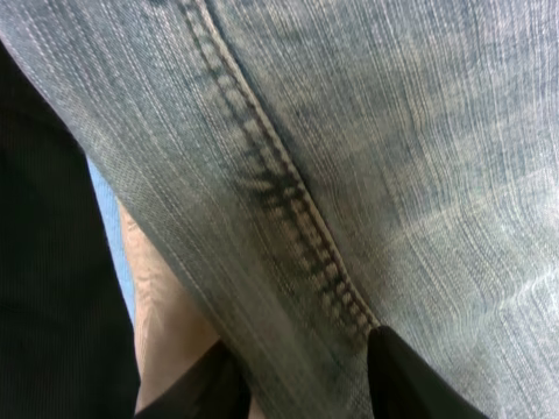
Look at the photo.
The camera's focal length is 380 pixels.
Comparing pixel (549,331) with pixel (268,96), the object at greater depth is pixel (549,331).
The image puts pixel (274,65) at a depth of 80 millimetres.
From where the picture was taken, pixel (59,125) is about 129 millimetres away.
